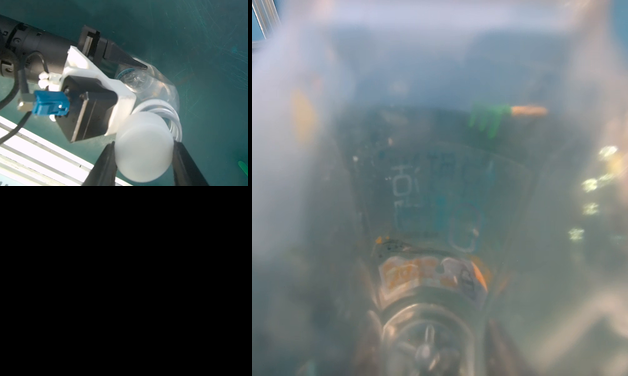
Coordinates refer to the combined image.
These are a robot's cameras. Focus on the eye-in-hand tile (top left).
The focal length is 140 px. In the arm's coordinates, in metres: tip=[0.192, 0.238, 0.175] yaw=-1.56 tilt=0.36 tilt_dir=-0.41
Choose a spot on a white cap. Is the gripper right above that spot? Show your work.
White cap: at (143, 156)
Where the gripper would land: (139, 152)
Gap right in the image ≈ 0.002 m
Gap up in the image ≈ 0.003 m
Image right, in the arm's axes = (cos(yaw), sin(yaw)) = (cos(-1.56), sin(-1.56)) = (0.011, -1.000)
Image up, in the arm's axes = (-sin(yaw), cos(yaw)) = (1.000, 0.011)
Move = gap right · image right + gap up · image up = 0.002 · (0.011, -1.000) + 0.003 · (1.000, 0.011) = (0.003, -0.002) m
Target = tip + move = (0.192, 0.238) + (0.003, -0.002) = (0.195, 0.236) m
Distance to move = √(0.003² + (-0.002)²) = 0.004 m
Lined up (within 0.02 m)? 0.004 < 0.02, so yes
